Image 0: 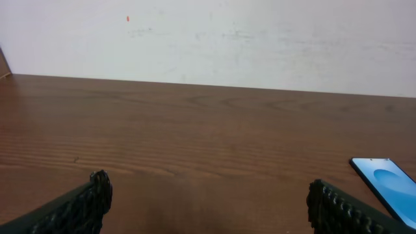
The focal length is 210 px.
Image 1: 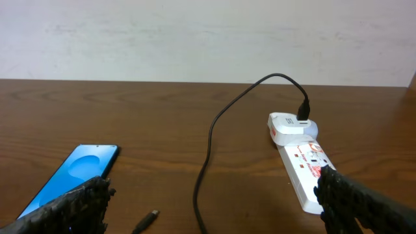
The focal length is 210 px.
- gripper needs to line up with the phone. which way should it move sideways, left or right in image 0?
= right
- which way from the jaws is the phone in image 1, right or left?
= left
